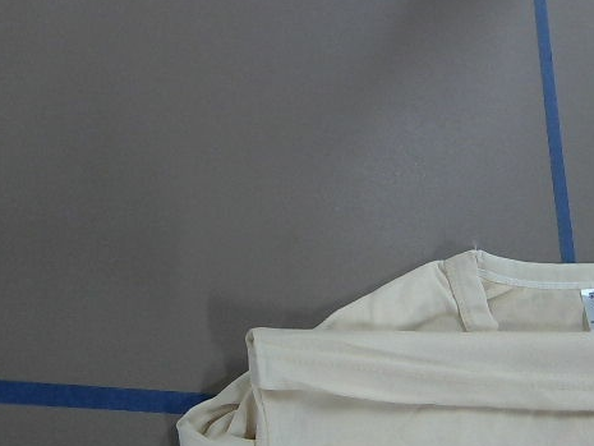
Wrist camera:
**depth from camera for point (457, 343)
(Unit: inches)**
The camera is 12.7in from point (457, 343).

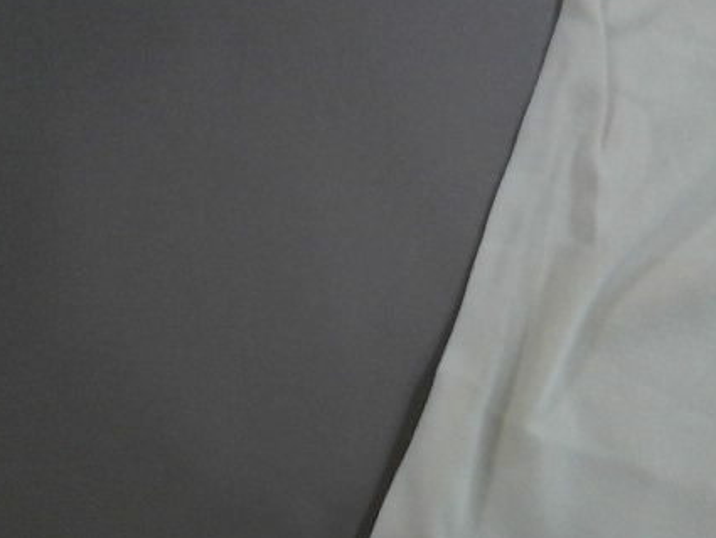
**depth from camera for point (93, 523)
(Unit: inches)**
The camera is 6.0in from point (93, 523).

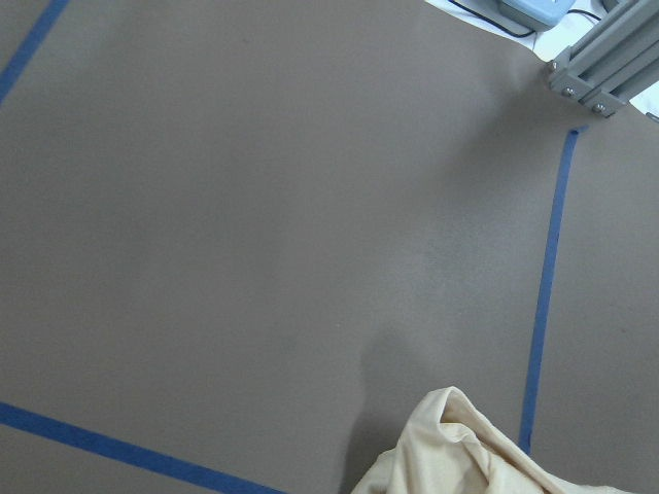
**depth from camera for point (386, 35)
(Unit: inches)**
The camera is 15.3in from point (386, 35).

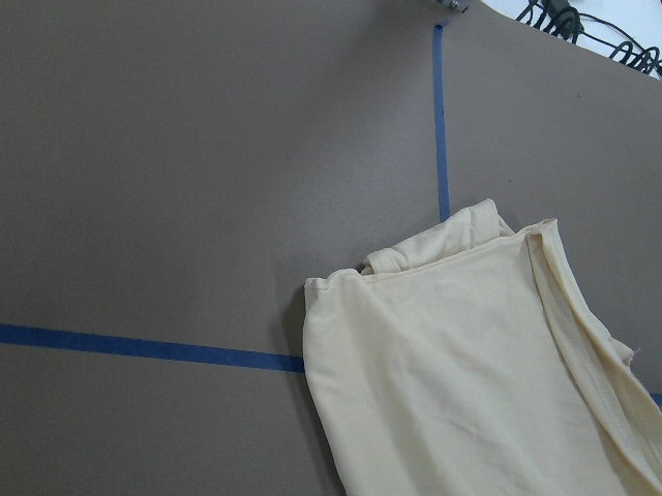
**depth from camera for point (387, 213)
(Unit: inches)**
The camera is 14.9in from point (387, 213).

